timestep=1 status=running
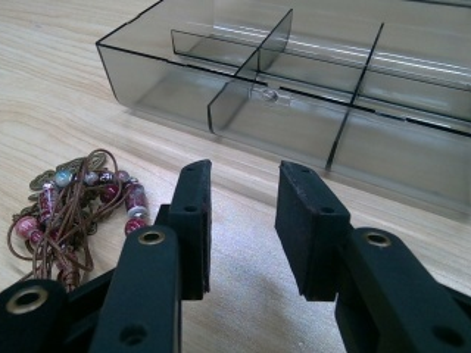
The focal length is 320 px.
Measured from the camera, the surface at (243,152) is 17 centimeters away.
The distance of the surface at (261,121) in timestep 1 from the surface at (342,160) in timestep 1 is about 4 centimeters.
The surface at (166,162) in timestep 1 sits 16 centimeters from the camera.
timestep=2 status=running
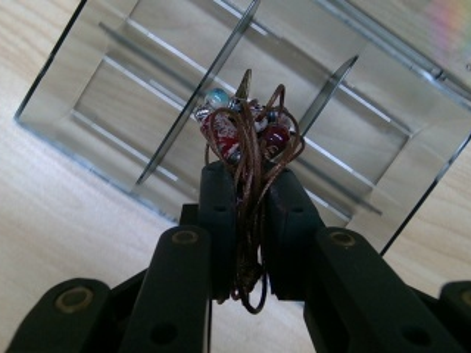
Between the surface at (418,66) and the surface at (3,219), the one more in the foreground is the surface at (418,66).
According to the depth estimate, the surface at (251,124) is 10 centimeters from the camera.
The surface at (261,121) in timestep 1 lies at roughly 14 centimeters from the camera.
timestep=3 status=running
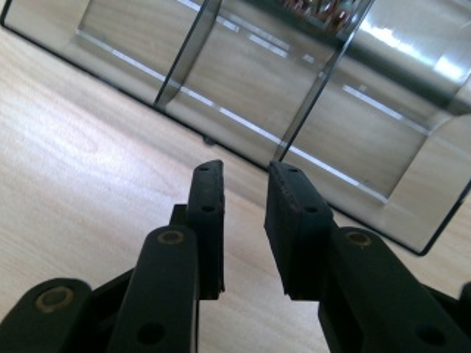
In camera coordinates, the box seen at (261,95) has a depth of 16 centimeters.
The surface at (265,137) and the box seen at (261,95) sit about 2 centimeters from each other.
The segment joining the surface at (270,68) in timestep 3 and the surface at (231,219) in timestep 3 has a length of 8 centimeters.
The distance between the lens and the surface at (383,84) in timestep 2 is 19 centimeters.
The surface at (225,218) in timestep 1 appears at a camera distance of 14 centimeters.
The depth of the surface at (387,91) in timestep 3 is 16 centimeters.
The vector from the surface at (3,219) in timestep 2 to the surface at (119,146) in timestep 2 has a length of 9 centimeters.
